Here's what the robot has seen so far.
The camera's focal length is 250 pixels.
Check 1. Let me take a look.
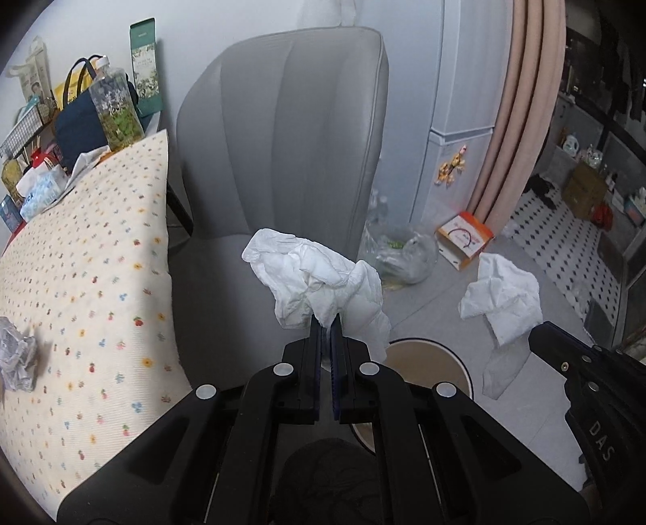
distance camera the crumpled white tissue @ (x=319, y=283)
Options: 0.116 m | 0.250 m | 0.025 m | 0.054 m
0.116 m
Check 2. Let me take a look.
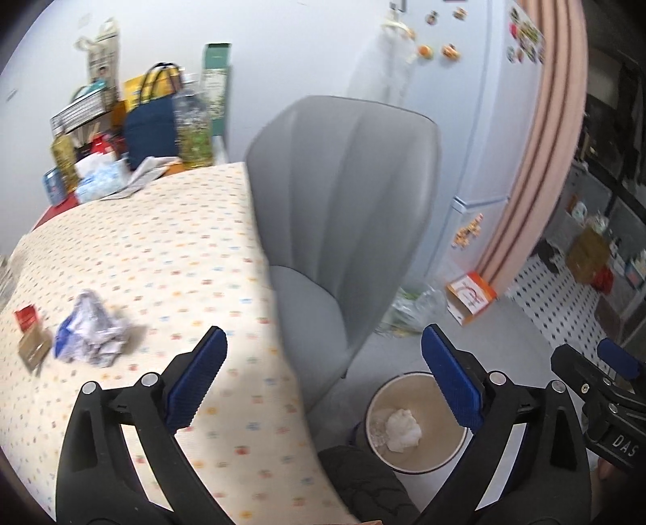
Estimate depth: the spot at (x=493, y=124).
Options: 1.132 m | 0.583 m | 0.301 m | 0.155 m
0.583 m
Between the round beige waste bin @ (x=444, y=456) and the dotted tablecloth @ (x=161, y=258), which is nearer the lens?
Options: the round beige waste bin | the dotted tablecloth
the dotted tablecloth
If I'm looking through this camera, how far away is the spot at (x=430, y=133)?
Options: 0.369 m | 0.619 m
0.369 m
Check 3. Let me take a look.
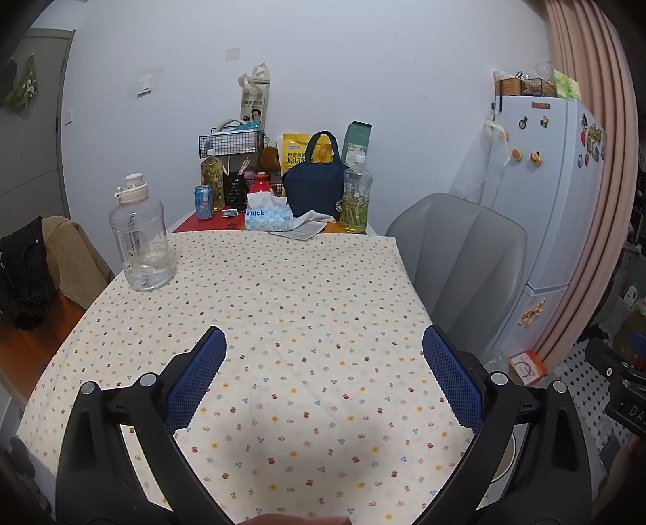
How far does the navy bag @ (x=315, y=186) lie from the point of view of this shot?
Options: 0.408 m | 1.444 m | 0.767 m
0.767 m
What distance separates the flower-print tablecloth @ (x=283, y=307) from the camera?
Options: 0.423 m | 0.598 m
0.423 m
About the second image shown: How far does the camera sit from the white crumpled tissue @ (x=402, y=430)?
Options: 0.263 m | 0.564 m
0.564 m
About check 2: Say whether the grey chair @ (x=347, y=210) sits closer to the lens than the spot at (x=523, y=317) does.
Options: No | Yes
Yes
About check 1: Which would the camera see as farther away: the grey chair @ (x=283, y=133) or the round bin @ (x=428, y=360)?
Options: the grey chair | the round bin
the round bin
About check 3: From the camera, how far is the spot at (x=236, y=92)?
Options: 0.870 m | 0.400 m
0.870 m
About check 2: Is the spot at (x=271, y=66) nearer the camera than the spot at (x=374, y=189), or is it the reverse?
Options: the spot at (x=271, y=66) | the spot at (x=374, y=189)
the spot at (x=374, y=189)
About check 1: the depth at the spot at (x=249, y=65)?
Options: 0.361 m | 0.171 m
0.361 m
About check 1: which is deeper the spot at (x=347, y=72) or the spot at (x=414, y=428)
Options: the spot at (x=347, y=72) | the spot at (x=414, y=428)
the spot at (x=347, y=72)
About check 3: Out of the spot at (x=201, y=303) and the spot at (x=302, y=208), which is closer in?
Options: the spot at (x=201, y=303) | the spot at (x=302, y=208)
the spot at (x=201, y=303)
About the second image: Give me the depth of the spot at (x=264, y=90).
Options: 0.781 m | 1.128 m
0.781 m
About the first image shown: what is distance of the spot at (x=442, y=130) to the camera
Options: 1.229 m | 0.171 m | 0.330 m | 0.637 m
0.637 m
